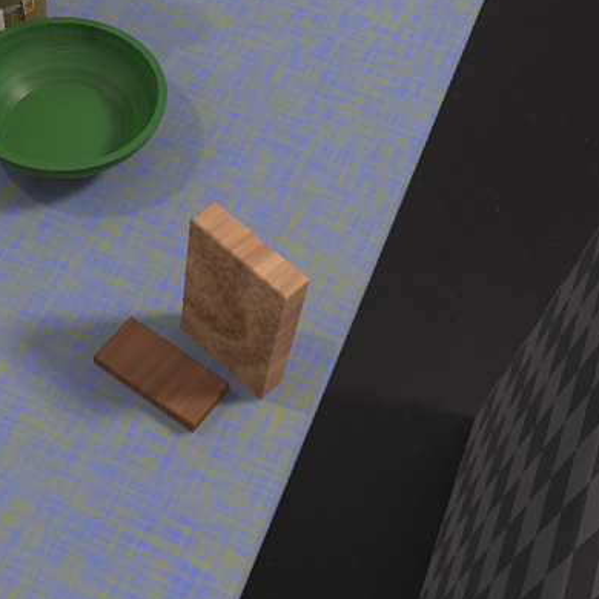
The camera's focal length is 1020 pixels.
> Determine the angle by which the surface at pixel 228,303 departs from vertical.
~0 deg
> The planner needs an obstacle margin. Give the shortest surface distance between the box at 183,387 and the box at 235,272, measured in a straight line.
~7 mm
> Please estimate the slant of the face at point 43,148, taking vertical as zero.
~90 deg
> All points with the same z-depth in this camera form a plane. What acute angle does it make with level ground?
~34 deg
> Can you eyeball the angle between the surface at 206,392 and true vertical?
~89 deg
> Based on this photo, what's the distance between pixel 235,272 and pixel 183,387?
~68 mm
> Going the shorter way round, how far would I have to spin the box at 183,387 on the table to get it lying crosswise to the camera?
~34 deg
